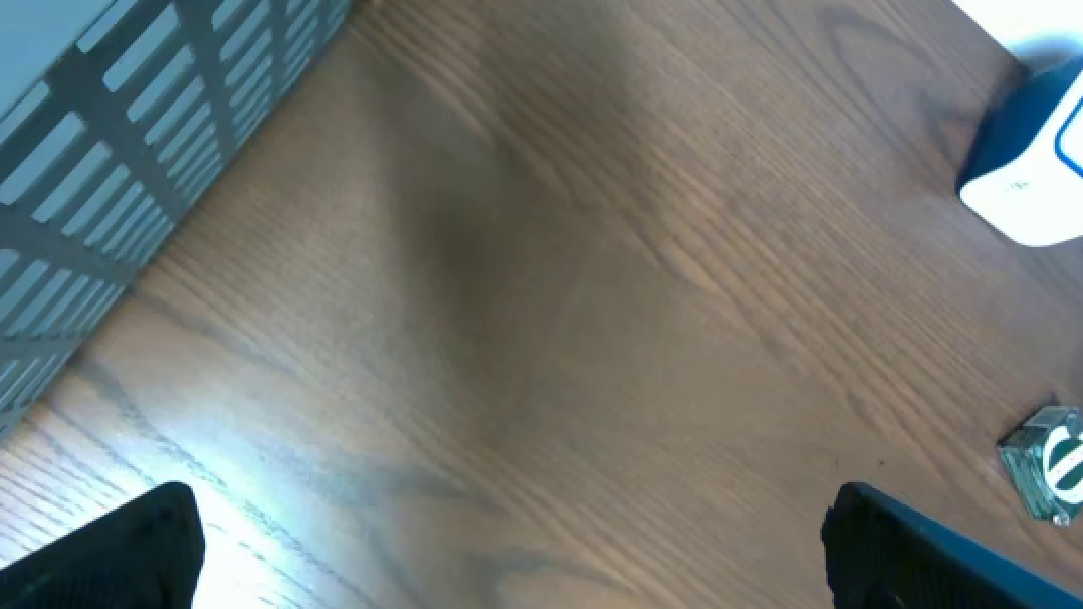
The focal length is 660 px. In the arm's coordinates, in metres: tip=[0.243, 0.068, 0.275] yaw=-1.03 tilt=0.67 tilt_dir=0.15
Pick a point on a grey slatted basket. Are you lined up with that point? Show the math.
Grey slatted basket: at (9, 260)
Going straight down, the gripper lands at: (356, 424)
Gap right in the image ≈ -0.112 m
Gap up in the image ≈ 0.054 m
Image right, in the arm's axes = (cos(yaw), sin(yaw)) = (cos(-1.03), sin(-1.03)) = (0.515, -0.857)
Image up, in the arm's axes = (-sin(yaw), cos(yaw)) = (0.857, 0.515)
Move = gap right × image right + gap up × image up = -0.112 × (0.515, -0.857) + 0.054 × (0.857, 0.515) = (-0.011, 0.124) m
Goal = tip + move = (0.243, 0.068) + (-0.011, 0.124) = (0.232, 0.192) m
Distance to move = √((-0.011)² + 0.124²) = 0.124 m
Lined up (within 0.02 m)? 0.124 ≥ 0.02, so no
